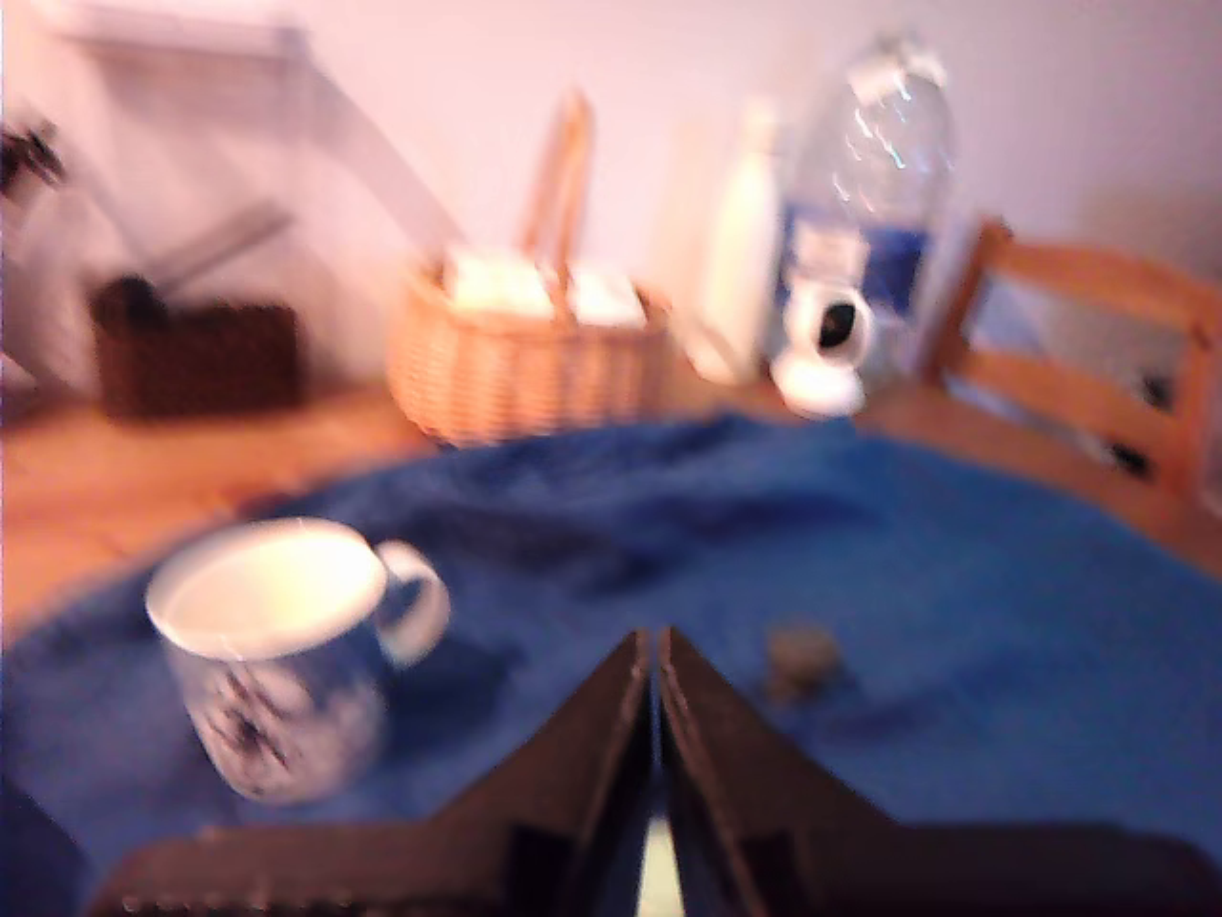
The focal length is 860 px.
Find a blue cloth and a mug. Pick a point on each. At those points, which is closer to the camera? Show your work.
Blue cloth: pixel (1033, 654), depth ≈ 48.5 cm
Mug: pixel (264, 682), depth ≈ 31.6 cm
Compare the depths: 31.6 < 48.5
Answer: mug
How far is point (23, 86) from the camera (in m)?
0.589
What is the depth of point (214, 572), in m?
0.356
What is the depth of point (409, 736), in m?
0.381
